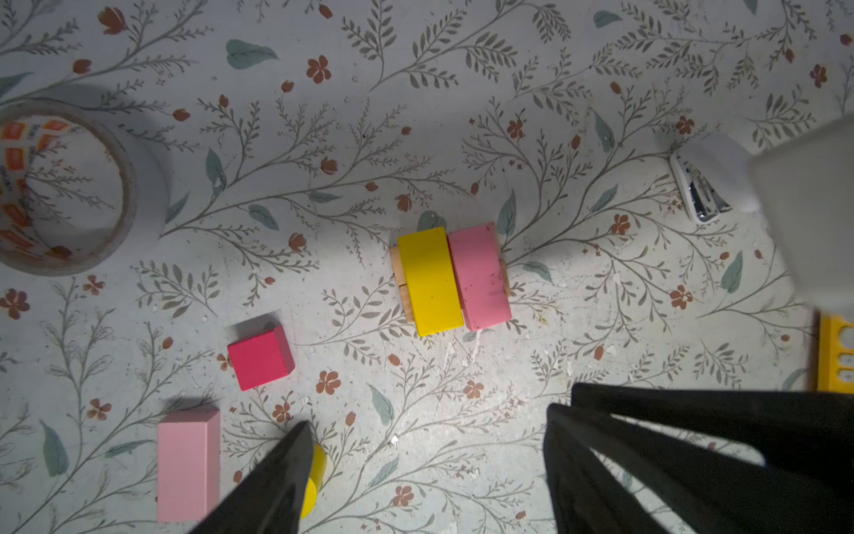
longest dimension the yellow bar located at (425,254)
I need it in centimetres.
I'd say 6 cm.
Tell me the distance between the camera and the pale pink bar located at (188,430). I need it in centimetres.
It's about 19 cm away.
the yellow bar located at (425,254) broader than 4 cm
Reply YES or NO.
NO.
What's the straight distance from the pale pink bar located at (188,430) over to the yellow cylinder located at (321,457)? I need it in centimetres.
approx 8 cm
